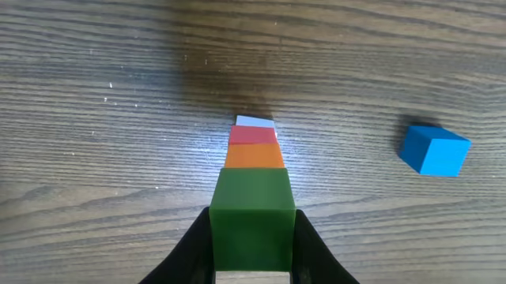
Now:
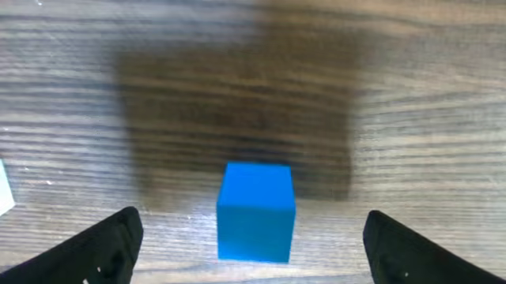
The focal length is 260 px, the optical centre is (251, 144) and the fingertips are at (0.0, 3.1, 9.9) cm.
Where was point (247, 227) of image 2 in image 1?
[443, 153]
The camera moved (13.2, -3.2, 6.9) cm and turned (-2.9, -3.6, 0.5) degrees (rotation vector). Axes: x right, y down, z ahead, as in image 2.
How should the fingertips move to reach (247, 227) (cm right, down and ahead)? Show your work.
Same point in image 1: (443, 153)
Lens distortion: small
Without the rotation = (443, 153) rotated by (2.9, 3.6, -0.5) degrees = (469, 138)
Parallax in x = 469 - 247 = 222 px
Pixels from centre = 469 - 251 = 218 px
Depth = (focal length × move right - pixels from centre × move ahead) / parallax = (260 × 13.2 - 218 × 6.9) / 222 = (3432 - 1504.2) / 222 = 1927.8 / 222 = 8.7 cm
Right of the camera = (x - centre x) × depth / focal length = (247 - 251) × 8.7 / 260 = -0.1 cm
Down from the camera = (y - centre y) × depth / focal length = (227 - 144) × 8.7 / 260 = 2.8 cm
Offset = (right, down, depth) - fingertips = (-0.1, 2.8, 8.7) - (0.0, 3.1, 9.9) = (-0.1, -0.3, -1.2) cm
Between the fingers? yes
